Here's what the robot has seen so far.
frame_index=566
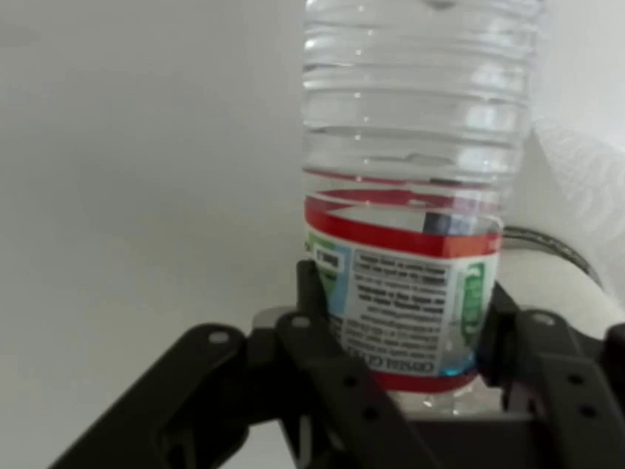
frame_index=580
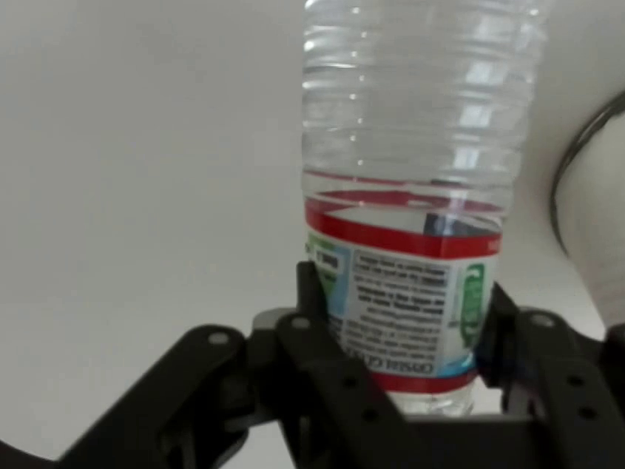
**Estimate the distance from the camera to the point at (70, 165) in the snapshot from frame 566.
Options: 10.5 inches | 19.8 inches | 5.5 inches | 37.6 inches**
10.5 inches

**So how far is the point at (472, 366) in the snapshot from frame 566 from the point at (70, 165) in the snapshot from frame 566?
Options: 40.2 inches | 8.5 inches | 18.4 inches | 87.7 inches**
8.5 inches

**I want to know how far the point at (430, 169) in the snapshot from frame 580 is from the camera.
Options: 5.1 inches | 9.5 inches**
5.1 inches

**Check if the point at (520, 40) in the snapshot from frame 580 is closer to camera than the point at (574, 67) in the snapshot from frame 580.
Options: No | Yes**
Yes

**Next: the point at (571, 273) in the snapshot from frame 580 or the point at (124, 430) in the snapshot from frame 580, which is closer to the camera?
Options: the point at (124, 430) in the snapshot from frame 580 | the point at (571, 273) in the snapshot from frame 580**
the point at (124, 430) in the snapshot from frame 580

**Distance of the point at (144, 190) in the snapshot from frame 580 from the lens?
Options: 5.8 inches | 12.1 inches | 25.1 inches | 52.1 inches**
12.1 inches

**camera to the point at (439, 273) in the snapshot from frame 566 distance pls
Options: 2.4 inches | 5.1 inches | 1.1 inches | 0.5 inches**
5.1 inches

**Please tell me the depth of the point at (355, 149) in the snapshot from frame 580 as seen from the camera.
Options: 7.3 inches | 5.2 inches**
5.2 inches

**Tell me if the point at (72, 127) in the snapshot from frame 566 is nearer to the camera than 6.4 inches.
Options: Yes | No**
No

